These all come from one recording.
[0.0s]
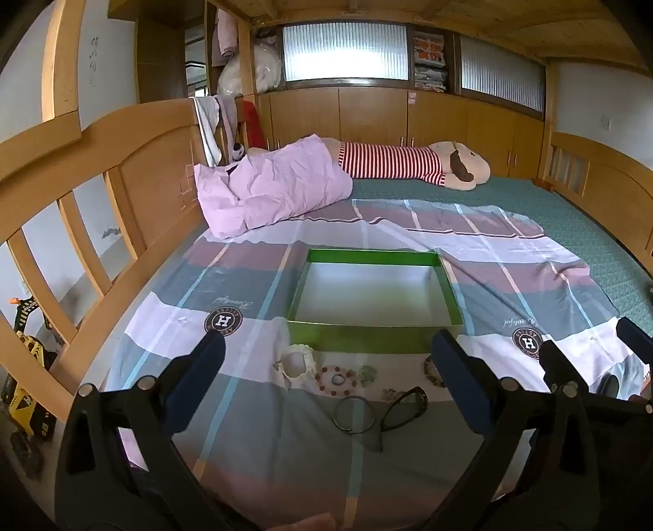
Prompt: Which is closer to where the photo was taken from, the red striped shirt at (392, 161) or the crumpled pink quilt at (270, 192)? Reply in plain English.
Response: That's the crumpled pink quilt.

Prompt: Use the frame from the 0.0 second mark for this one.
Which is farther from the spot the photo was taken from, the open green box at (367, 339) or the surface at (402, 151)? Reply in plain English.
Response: I'd go with the surface at (402, 151).

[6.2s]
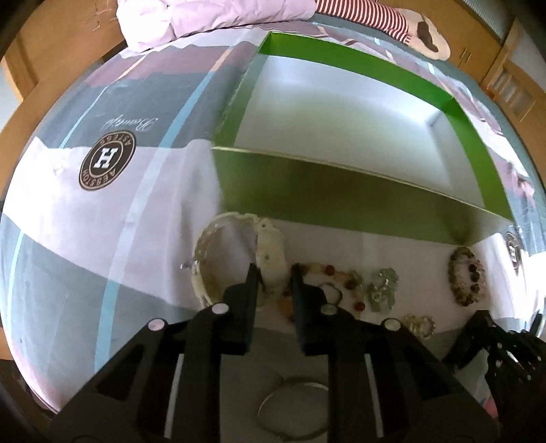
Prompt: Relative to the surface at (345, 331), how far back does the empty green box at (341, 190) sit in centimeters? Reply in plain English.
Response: It's 4.8cm farther away.

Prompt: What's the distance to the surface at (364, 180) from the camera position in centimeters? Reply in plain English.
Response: The camera is 9.8cm from the surface at (364, 180).

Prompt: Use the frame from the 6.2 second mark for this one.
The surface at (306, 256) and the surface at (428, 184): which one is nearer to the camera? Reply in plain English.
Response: The surface at (306, 256) sits closer.

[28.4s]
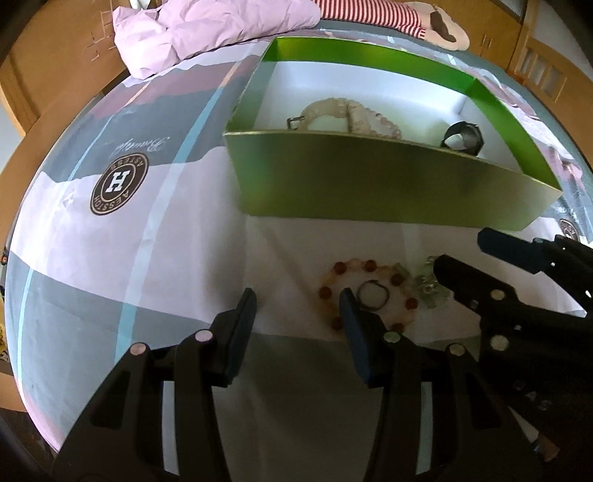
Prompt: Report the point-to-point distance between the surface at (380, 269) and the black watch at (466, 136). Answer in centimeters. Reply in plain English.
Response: About 20.9cm, straight-line.

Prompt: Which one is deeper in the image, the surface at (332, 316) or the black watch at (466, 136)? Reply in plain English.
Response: The black watch at (466, 136) is further away.

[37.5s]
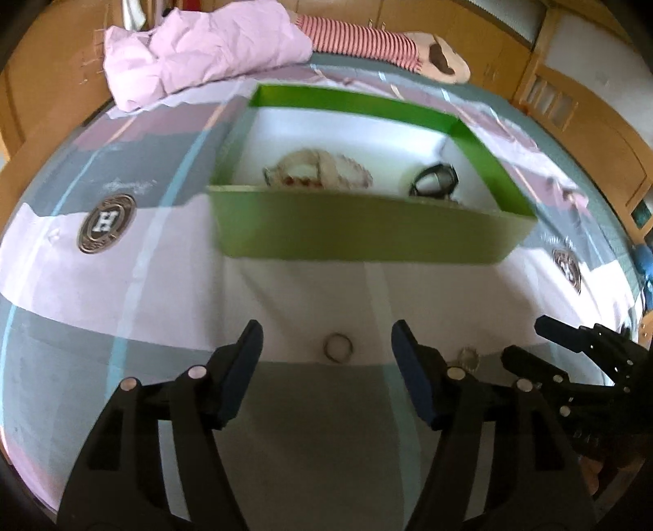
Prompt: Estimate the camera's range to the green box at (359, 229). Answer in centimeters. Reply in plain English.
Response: Looks like 16.9cm.

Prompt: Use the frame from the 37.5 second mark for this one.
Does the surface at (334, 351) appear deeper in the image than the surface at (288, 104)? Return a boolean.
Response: False

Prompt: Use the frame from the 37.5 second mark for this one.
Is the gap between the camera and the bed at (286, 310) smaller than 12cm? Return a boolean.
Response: False

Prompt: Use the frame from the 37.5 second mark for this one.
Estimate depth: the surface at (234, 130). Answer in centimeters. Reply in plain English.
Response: I'd say 17.0cm.

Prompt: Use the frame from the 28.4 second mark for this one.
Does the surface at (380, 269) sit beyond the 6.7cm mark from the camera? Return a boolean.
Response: True

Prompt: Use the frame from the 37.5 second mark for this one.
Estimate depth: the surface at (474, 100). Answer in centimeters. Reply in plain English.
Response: It's roughly 70.2cm from the lens.

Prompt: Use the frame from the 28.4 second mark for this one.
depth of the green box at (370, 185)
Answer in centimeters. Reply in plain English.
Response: It's about 12.1cm away.

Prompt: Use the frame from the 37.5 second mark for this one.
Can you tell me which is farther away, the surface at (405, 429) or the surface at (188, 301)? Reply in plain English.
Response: That would be the surface at (188, 301).

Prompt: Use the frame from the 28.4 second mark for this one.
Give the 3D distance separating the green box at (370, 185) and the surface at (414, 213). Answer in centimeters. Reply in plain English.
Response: Close to 4.7cm.

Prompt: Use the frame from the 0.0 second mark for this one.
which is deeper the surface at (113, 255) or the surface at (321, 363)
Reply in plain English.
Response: The surface at (113, 255) is further.

